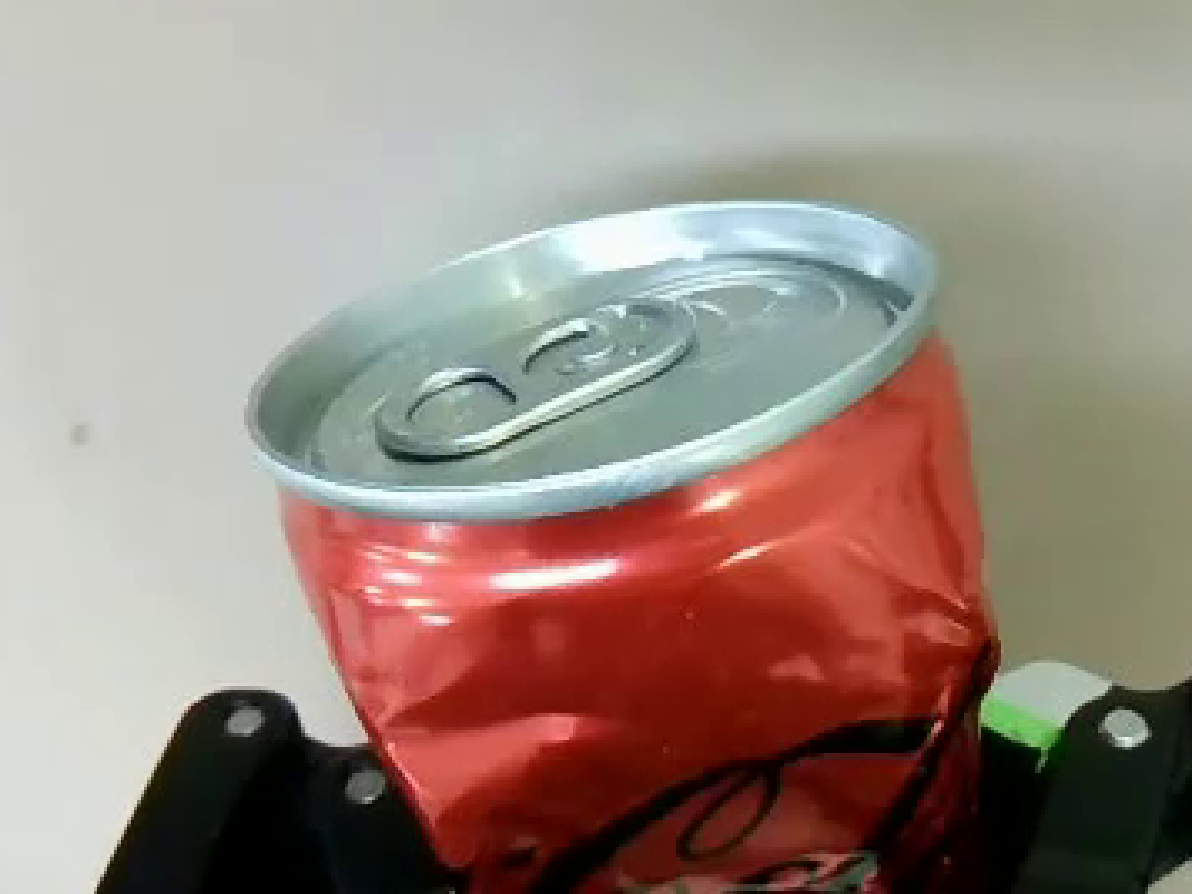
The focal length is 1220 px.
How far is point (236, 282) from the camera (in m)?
0.177
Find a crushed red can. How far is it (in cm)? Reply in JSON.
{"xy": [631, 507], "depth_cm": 9.1}
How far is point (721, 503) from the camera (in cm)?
9.1
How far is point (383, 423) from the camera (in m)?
0.109
